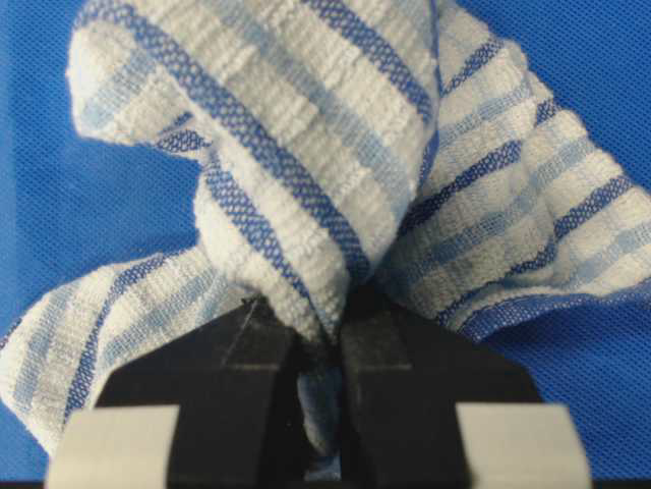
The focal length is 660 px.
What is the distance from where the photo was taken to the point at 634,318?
0.502 ft

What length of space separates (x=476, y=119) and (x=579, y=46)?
0.03 meters

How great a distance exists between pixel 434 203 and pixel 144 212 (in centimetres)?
6.9

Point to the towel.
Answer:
[305, 173]

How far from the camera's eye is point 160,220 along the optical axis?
15.6 cm

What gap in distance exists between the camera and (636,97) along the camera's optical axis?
0.15 meters

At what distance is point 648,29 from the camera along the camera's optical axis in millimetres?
146

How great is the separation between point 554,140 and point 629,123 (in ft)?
0.06

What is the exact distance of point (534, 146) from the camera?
161mm

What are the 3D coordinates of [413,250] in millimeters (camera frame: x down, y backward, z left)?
(-1, -158, -22)

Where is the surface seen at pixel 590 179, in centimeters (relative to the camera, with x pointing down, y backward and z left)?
(-1.8, -15.9, -6.5)

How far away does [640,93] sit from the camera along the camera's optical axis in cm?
14.6

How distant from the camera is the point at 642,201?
0.16 metres

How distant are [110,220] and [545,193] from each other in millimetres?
105

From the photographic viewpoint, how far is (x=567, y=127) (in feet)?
0.53
